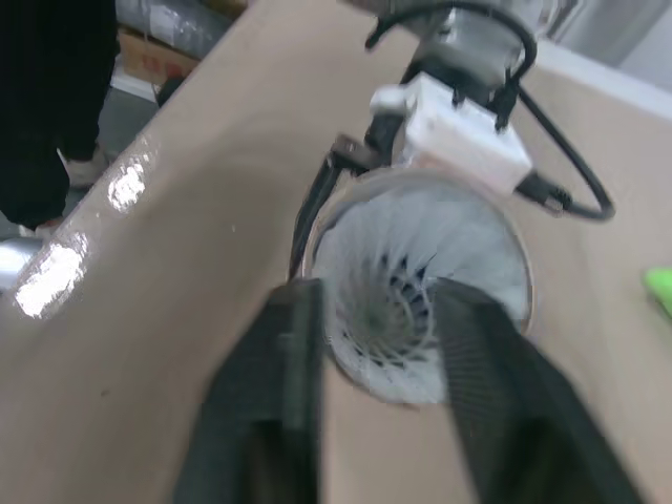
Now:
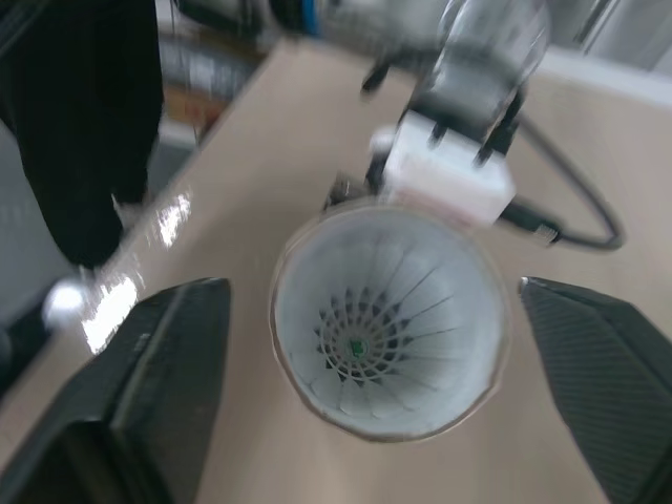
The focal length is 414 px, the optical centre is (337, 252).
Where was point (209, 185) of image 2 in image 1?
[175, 142]
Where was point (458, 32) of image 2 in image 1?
out of view
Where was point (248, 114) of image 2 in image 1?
[220, 69]
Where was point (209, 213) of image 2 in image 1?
[175, 173]
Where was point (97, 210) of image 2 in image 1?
[40, 165]
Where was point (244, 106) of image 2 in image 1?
[215, 60]
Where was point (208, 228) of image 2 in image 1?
[173, 189]
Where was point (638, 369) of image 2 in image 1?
on the gripper
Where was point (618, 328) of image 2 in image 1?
on the gripper
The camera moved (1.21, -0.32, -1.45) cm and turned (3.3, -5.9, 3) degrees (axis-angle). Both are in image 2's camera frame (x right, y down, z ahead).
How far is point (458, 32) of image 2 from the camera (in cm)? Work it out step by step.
Match in image 1: out of view, so can't triangulate
Depth by eye ≈ 19.8 cm
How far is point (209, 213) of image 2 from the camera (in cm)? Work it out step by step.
Match in image 1: (175, 173)
Lens distortion: small
With the camera's turn undone = (175, 173) rotated by (-3.3, 5.9, -3) degrees = (220, 207)
Parallax in x = 220 − 209 = 11 px
Pixels from centre = 220 − 337 = -117 px
Depth = (focal length × move right − pixels from centre × move ahead) ÷ parallax = (414 × 1.21 − (-117) × (-1.45)) ÷ 11 = (500.94 − 169.65) ÷ 11 = 331.29 ÷ 11 = 30.1 cm
